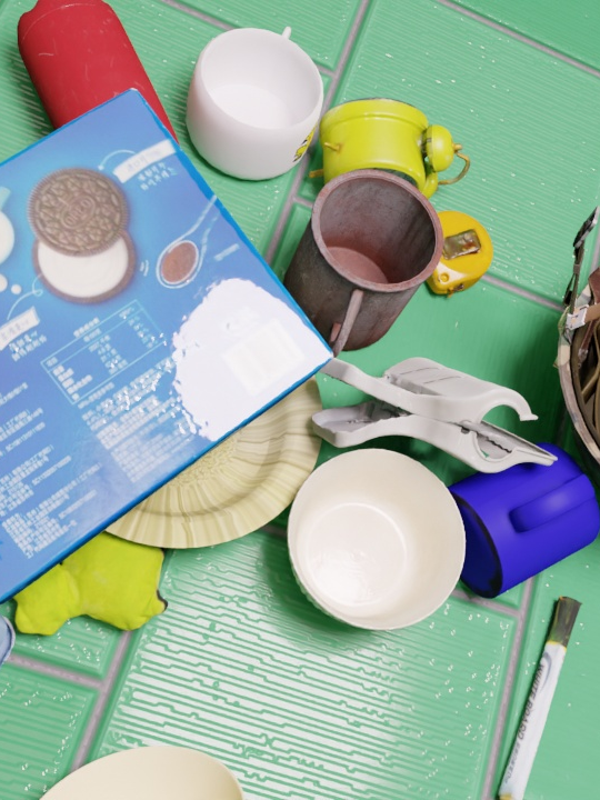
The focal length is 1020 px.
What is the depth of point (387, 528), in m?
0.63
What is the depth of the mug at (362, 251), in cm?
70.1
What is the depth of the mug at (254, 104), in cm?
75.1
